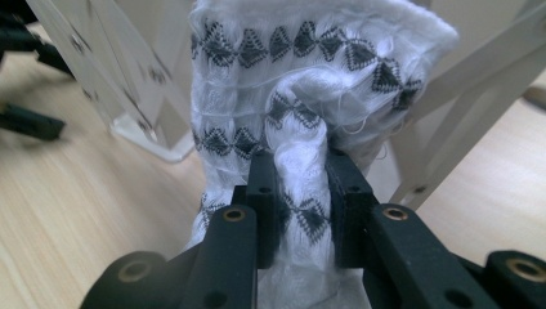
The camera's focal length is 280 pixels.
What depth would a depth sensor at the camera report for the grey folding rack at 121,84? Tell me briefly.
Estimated at 17.5 cm.

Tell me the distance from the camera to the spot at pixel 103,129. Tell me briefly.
I'd say 25.6 cm.

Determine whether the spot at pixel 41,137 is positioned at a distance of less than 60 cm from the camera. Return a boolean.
True

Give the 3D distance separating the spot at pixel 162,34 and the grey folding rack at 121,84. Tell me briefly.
Estimated: 6.7 cm.

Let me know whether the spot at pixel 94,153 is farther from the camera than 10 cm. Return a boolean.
True

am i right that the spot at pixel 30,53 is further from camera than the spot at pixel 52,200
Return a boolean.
True

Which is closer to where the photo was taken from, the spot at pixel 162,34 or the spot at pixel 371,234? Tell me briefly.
That would be the spot at pixel 371,234.

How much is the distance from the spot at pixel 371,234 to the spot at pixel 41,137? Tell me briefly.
Looks like 27.8 cm.

